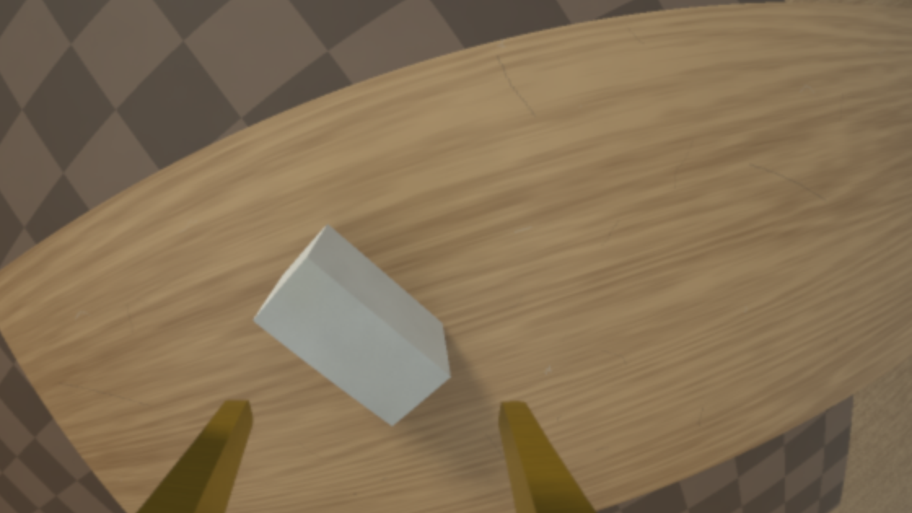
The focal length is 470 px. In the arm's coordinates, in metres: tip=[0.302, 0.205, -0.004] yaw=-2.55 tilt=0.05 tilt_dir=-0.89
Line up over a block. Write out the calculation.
Block: pixel (357, 328)
Going straight down, the gripper lands at: (379, 353)
Offset right in the image ~ -0.006 m
Offset up in the image ~ 0.009 m
Image right, in the arm's axes = (cos(yaw), sin(yaw)) = (cos(-2.55), sin(-2.55)) = (-0.830, -0.558)
Image up, in the arm's axes = (-sin(yaw), cos(yaw)) = (0.558, -0.830)
Move = offset right * image right + offset up * image up = -0.006 * (-0.830, -0.558) + 0.009 * (0.558, -0.830) = (0.010, -0.004) m
Goal = tip + move = (0.302, 0.205) + (0.010, -0.004) = (0.312, 0.201) m
Length of the move = sqrt(0.010**2 + (-0.004)**2) = 0.011 m
Lined up already (within 0.02 m)? 0.011 < 0.02, so yes
